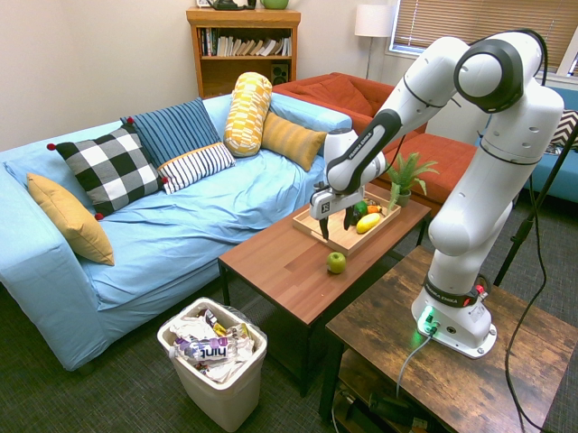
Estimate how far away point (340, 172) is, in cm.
89.0
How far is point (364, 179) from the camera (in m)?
0.919
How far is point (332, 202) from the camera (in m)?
1.081
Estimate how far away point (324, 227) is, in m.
1.124
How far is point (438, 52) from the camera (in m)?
0.686
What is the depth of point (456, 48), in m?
0.679
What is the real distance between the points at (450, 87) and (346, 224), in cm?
56.2
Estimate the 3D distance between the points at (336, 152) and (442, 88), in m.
0.331
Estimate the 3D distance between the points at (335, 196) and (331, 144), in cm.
16.4
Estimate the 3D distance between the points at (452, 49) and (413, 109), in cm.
13.0
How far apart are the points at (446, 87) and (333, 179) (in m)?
0.322
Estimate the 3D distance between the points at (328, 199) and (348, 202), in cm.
8.9
